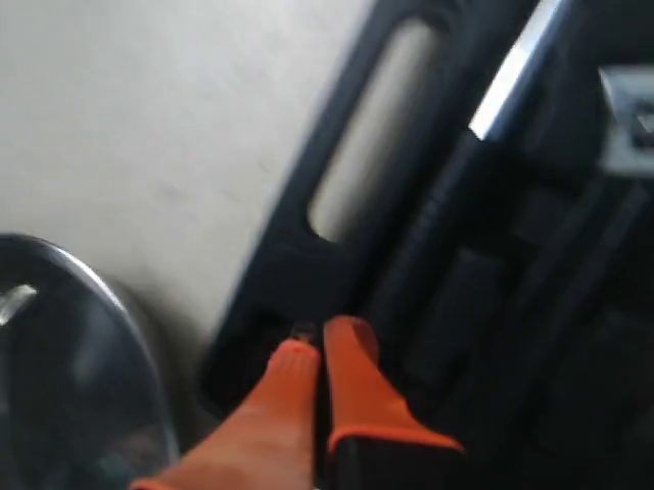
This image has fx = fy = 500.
point (238,423) camera range ... 75 millimetres.
point (161,343) camera distance ... 240 millimetres.
farther-by point (101,240) vs point (234,345) ... 66 millimetres.
Distance (point (56,375), point (648,370)) ... 275 millimetres.
greater camera distance (point (56,375), point (339,382)) ... Point (56,375).
point (648,370) distance from lens ... 149 millimetres.
